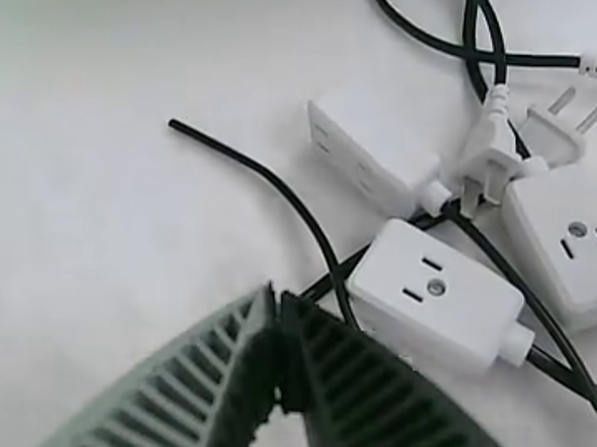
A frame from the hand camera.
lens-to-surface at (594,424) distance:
21.0 cm
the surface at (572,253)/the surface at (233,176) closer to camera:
the surface at (572,253)
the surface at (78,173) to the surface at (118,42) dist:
5.3 cm
